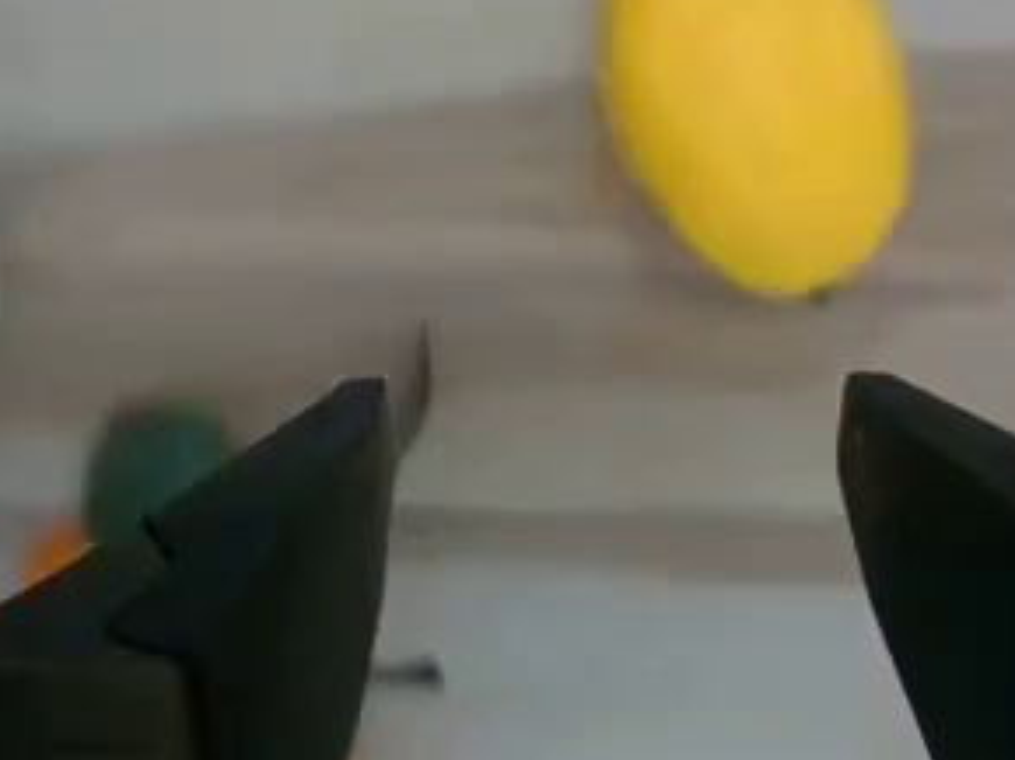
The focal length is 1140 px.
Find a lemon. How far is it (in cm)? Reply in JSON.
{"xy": [754, 82], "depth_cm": 17.5}
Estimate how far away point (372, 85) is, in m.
0.219
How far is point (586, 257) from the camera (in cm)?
22.3
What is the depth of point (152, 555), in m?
0.070
